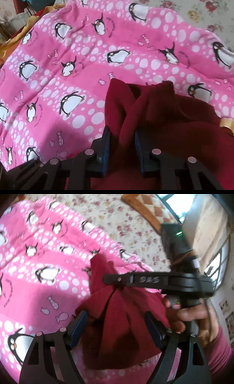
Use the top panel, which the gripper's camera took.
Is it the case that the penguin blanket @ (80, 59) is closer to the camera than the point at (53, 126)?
no
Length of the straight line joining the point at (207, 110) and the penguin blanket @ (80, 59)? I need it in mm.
Measured in 3D, the distance from the point at (207, 110) to the penguin blanket @ (80, 59) is 286 millimeters.
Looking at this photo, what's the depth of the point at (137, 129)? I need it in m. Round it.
The point at (137, 129) sits 0.11 meters from the camera.
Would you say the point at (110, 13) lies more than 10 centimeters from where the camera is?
yes
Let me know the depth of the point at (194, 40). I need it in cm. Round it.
Seen from the camera, the point at (194, 40) lies at a depth of 16 centimeters.
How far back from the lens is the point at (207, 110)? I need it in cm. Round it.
The z-distance from the camera to the point at (207, 110) is 14 centimeters.
